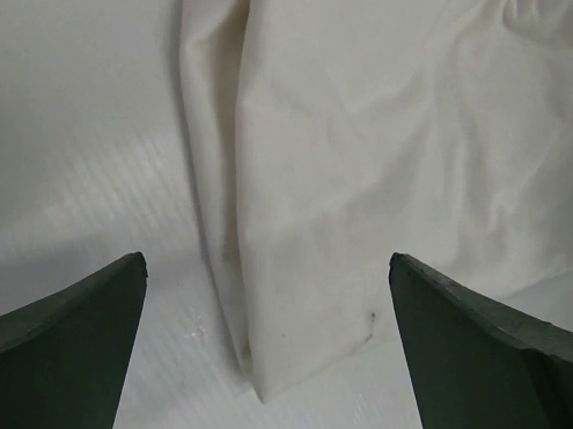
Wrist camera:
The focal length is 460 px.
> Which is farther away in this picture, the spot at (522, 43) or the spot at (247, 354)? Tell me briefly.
The spot at (522, 43) is the farther one.
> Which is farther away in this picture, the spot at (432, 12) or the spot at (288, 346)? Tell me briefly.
The spot at (432, 12) is the farther one.
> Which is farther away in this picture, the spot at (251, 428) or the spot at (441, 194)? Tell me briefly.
The spot at (441, 194) is the farther one.
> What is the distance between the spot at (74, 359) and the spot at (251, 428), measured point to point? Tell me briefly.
It comes to 5.6in.
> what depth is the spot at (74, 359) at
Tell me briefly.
About 3.8in from the camera.
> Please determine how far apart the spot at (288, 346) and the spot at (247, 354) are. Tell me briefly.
Roughly 0.8in in a straight line.
